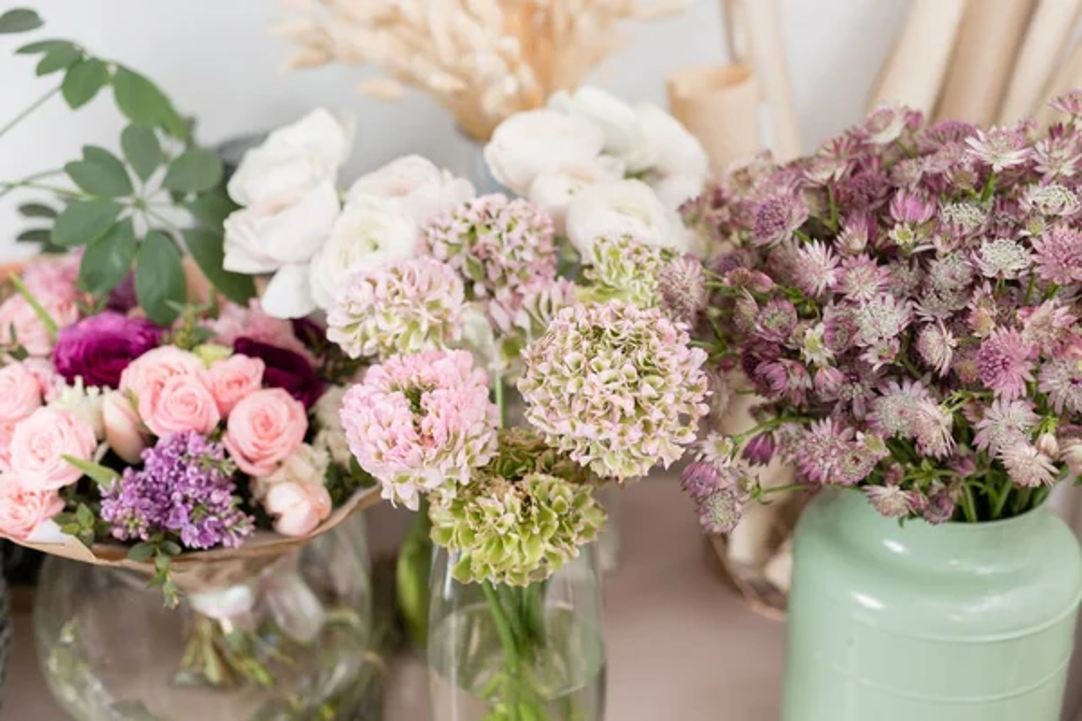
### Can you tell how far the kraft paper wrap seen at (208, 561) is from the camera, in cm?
About 105.0 centimetres from the camera.

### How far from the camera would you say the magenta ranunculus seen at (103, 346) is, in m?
I'd estimate 1.113 metres.

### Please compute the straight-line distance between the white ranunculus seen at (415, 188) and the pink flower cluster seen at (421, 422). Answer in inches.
I get 8.8 inches.

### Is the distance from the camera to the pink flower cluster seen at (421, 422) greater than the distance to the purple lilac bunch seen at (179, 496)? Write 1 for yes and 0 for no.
0

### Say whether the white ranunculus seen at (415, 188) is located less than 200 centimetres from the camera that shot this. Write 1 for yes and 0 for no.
1

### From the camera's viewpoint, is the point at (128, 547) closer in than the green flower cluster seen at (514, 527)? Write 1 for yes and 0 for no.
0

